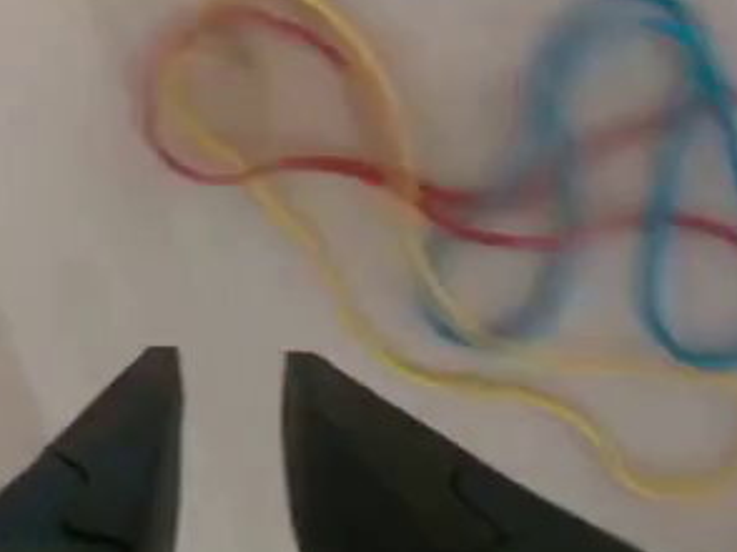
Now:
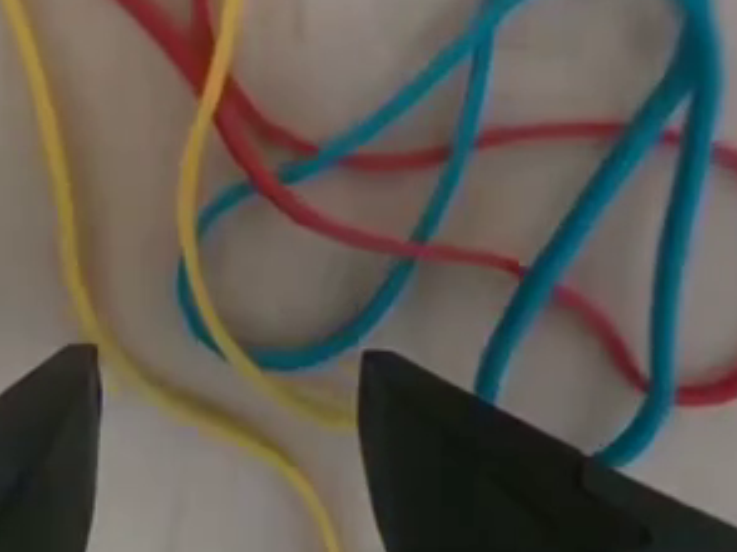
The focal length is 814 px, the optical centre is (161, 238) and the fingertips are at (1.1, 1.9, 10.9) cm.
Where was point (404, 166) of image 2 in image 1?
[539, 194]
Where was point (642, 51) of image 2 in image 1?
[669, 61]
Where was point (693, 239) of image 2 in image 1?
out of view
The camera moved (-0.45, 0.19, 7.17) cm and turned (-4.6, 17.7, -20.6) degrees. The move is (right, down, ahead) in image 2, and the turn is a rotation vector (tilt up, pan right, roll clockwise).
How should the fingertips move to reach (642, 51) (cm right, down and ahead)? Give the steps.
In image 1: (669, 61)
Lens distortion: small
Without the rotation = (669, 61) rotated by (4.6, -17.7, 20.6) degrees = (411, 148)
Shift in x = 411 - 642 = -231 px
Pixels from centre = 411 - 161 = 250 px
Depth = (focal length * move right - pixels from centre * move ahead) / shift = (814 * (-0.45) - 250 * 7.17) / (-231) = (-366.3 - 1792.5) / (-231) = -2158.8 / (-231) = 9.3 cm
Right of the camera = (x - centre x) * depth / focal length = (642 - 161) * 9.3 / 814 = 5.5 cm
Down from the camera = (y - centre y) * depth / focal length = (51 - 238) * 9.3 / 814 = -2.1 cm
From the fingertips = (right, down, depth) - fingertips = (5.5, -2.1, 9.3) - (1.1, 1.9, 10.9) = (4.4, -4.0, -1.6) cm
Would the fingertips close on that exact spot? no
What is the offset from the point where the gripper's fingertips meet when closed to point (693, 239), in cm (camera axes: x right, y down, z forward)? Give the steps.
In image 1: out of view, so can't triangulate
Depth ≈ 10.8 cm
Right of the camera = (x - centre x) * depth / focal length = (693 - 161) * 10.8 / 814 = 7.1 cm
Down from the camera = (y - centre y) * depth / focal length = (239 - 238) * 10.8 / 814 = 0.0 cm
From the fingertips = (right, down, depth) - fingertips = (7.1, 0.0, 10.8) - (1.1, 1.9, 10.9) = (6.0, -1.9, -0.1) cm
Would the fingertips close on that exact spot? no
